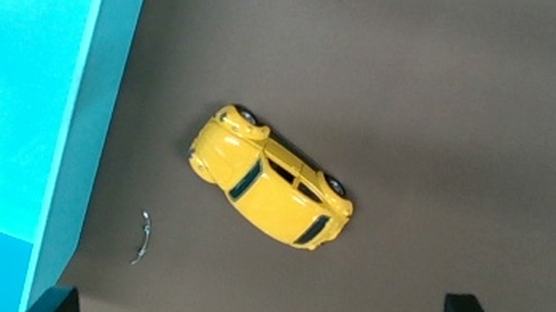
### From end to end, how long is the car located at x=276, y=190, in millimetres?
About 103 mm

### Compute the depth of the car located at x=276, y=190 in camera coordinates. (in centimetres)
About 35.4 cm

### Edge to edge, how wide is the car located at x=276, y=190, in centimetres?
About 4.8 cm

